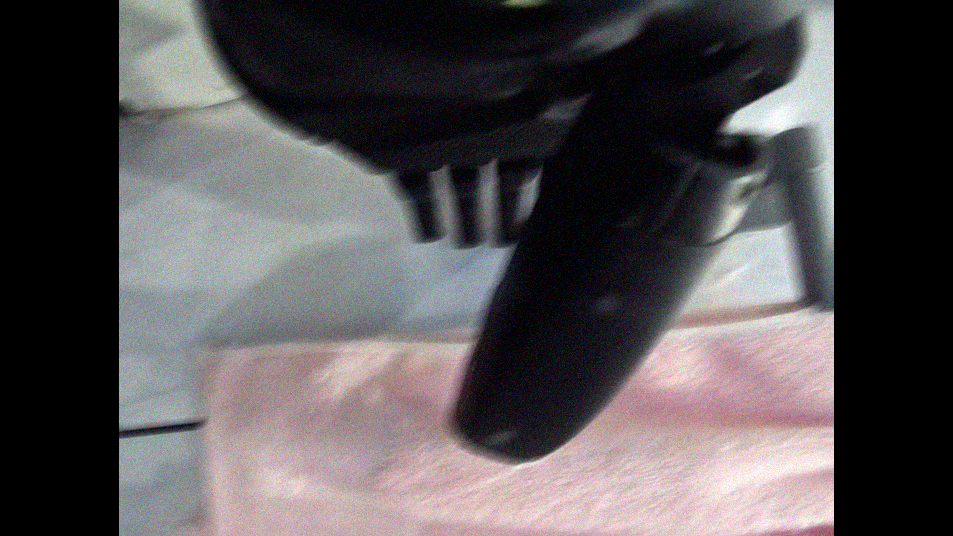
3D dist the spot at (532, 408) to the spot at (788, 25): 6.6 cm
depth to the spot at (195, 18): 16.9 cm
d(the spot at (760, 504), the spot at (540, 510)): 8.6 cm
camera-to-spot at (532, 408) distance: 6.1 cm
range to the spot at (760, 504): 13.1 cm
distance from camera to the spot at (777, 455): 13.4 cm
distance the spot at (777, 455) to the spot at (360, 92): 18.5 cm
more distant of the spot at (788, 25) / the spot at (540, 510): the spot at (540, 510)
